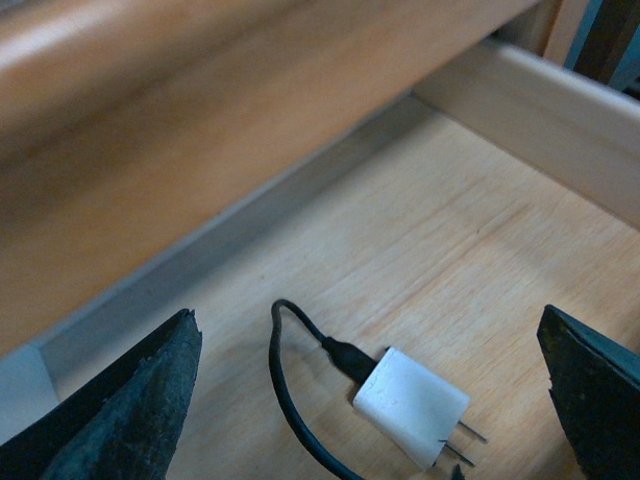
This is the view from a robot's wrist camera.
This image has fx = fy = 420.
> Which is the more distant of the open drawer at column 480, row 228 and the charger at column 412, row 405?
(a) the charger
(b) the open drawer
b
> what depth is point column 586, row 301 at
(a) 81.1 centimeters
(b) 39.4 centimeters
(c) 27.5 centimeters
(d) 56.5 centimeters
c
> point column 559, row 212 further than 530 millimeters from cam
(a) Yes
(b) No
b
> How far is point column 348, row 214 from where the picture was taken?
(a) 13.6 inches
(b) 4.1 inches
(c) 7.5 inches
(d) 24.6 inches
a
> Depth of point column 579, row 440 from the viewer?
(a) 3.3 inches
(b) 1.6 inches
a
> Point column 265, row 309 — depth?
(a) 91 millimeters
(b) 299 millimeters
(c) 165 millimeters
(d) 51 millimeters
b
